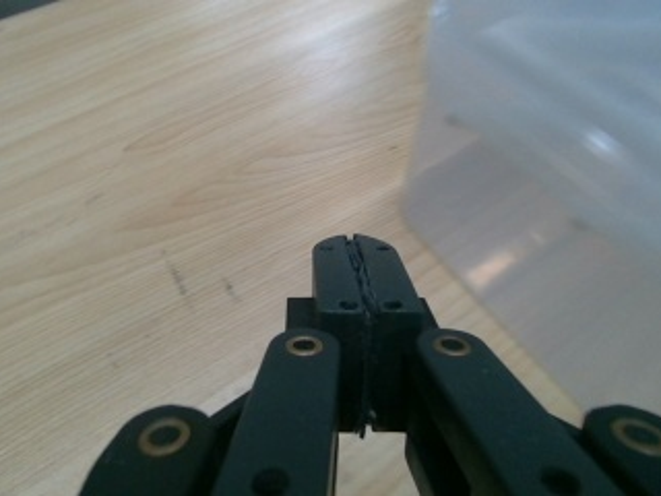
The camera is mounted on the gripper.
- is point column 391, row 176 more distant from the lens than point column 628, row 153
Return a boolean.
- True
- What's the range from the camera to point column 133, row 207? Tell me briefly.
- The depth is 10 inches.
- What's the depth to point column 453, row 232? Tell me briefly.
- About 8 inches from the camera.
